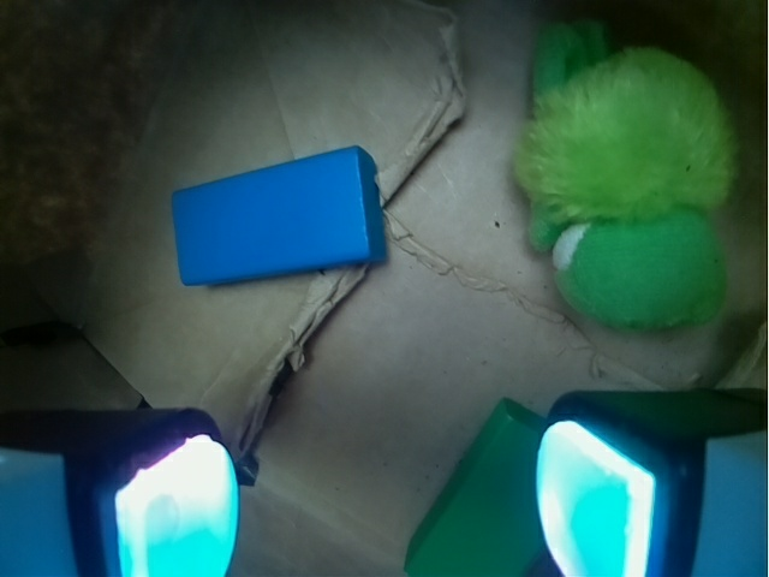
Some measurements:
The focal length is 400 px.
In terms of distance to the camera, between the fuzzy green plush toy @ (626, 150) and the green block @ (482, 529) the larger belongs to the green block.
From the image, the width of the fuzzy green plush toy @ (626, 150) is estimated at 5cm.
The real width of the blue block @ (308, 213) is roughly 3cm.
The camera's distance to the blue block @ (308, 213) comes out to 11cm.
